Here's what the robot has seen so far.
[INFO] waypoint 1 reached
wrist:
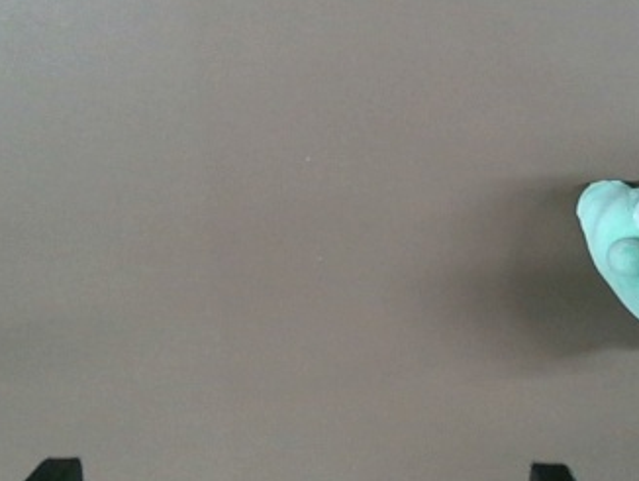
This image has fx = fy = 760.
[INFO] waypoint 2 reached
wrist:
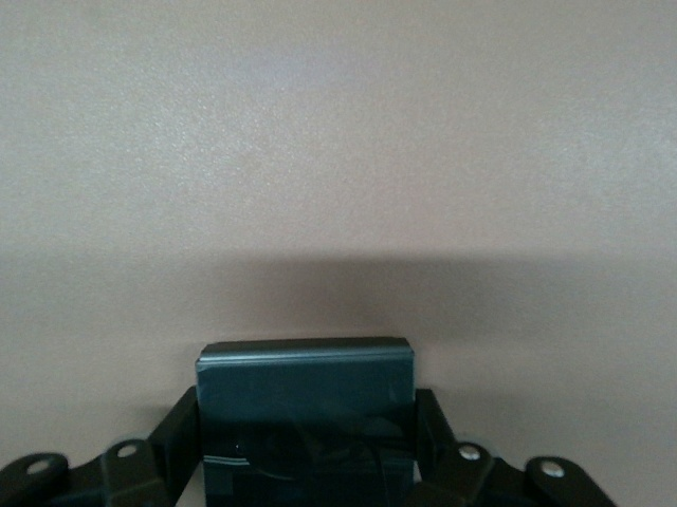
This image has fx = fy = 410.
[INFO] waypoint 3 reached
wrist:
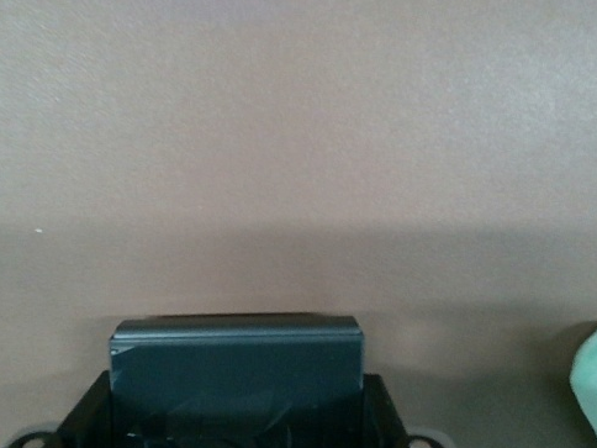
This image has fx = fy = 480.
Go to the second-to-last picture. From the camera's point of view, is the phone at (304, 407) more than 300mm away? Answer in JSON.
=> {"value": false}
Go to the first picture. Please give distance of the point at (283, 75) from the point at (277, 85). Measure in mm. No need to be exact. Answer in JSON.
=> {"value_mm": 7}
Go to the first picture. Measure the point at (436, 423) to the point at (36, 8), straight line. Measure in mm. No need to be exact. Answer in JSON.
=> {"value_mm": 393}
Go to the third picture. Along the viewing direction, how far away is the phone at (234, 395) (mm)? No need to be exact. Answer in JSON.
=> {"value_mm": 137}
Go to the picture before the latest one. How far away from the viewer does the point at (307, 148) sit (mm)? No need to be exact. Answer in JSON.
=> {"value_mm": 144}
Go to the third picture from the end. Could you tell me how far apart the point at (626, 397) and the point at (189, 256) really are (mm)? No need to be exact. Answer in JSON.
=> {"value_mm": 331}
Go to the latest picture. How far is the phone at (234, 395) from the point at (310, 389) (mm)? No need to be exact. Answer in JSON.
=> {"value_mm": 22}
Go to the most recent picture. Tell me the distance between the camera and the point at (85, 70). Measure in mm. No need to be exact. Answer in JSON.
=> {"value_mm": 146}
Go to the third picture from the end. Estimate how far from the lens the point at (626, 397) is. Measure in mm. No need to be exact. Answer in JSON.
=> {"value_mm": 547}
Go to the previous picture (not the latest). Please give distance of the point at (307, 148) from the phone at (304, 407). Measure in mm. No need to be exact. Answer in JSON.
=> {"value_mm": 88}
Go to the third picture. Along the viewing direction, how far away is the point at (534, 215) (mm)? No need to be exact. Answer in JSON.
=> {"value_mm": 167}
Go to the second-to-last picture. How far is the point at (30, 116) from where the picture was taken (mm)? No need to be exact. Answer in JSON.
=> {"value_mm": 140}
